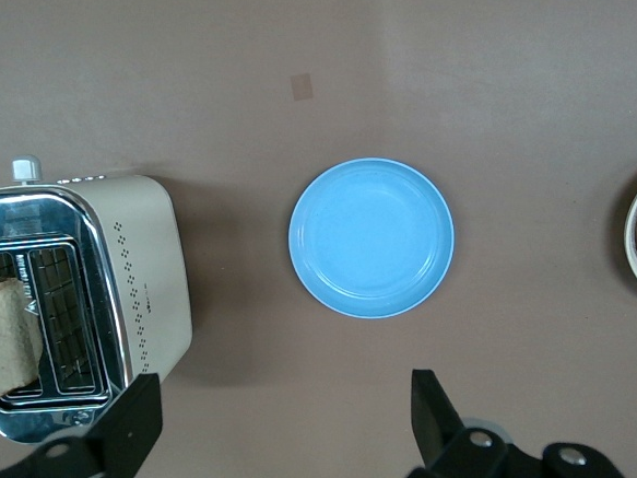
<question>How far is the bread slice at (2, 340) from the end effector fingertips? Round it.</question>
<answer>Estimated at 14 inches.</answer>
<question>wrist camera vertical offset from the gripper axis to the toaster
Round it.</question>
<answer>Move 1 inch up.</answer>
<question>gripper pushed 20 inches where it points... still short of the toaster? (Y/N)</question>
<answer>N</answer>
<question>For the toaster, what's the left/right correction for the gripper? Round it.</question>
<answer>Estimate: 7 inches to the left.</answer>
